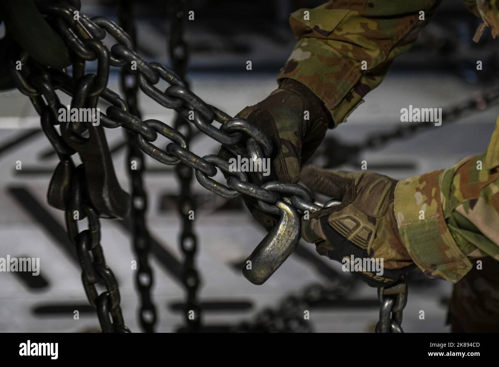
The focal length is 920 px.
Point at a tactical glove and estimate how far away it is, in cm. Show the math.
Location: (286, 134)
Opposite edges: (260, 222), (301, 83)
Span in the image = √((301 − 260)² + (222 − 83)²) = 145 px
Physical span ≈ 19.9 cm
Distance from the camera = focal length × physical span ÷ span in the image = 920 × 19.9 ÷ 145 = 126.3 cm
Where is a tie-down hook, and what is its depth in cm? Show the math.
Location: (274, 246)
Opposite edges: (251, 282), (295, 209)
Span in the image = √((295 − 251)² + (282 − 209)²) = 85 px
Physical span ≈ 10.6 cm
Distance from the camera = focal length × physical span ÷ span in the image = 920 × 10.6 ÷ 85 = 114.7 cm
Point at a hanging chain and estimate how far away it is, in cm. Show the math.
Location: (77, 191)
Opposite edges: (21, 51), (109, 331)
Span in the image = √((109 − 21)² + (331 − 51)²) = 294 px
Physical span ≈ 36.3 cm
Distance from the camera = focal length × physical span ÷ span in the image = 920 × 36.3 ÷ 294 = 113.6 cm
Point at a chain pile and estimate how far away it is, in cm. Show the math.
Location: (296, 309)
Opposite edges: (235, 332), (354, 281)
Span in the image = √((354 − 235)² + (332 − 281)²) = 129 px
Physical span ≈ 28.9 cm
Distance from the camera = focal length × physical span ÷ span in the image = 920 × 28.9 ÷ 129 = 206.1 cm
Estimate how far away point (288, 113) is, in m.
1.259
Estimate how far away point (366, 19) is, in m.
1.344
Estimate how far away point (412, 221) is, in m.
1.154
